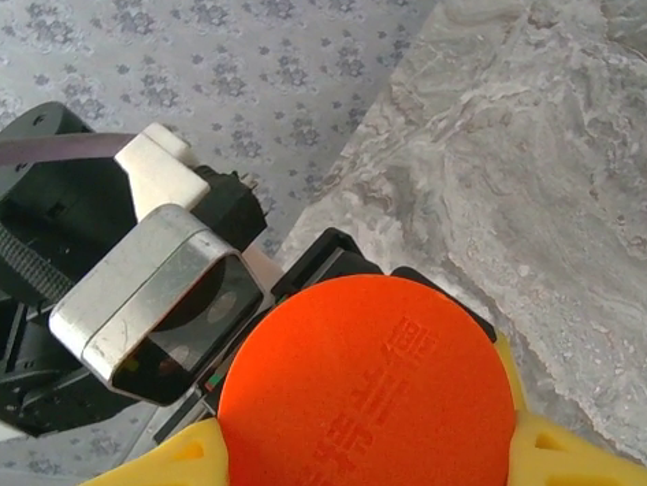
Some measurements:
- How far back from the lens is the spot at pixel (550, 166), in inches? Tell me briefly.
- The spot at pixel (550, 166) sits 17.9 in from the camera.
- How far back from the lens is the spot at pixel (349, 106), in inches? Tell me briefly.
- The spot at pixel (349, 106) sits 30.6 in from the camera.
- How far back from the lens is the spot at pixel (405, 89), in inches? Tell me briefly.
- The spot at pixel (405, 89) sits 26.5 in from the camera.
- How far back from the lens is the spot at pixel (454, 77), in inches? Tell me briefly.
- The spot at pixel (454, 77) sits 23.9 in from the camera.
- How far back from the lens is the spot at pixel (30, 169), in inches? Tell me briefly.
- The spot at pixel (30, 169) sits 7.2 in from the camera.
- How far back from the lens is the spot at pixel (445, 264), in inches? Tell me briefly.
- The spot at pixel (445, 264) sits 19.9 in from the camera.
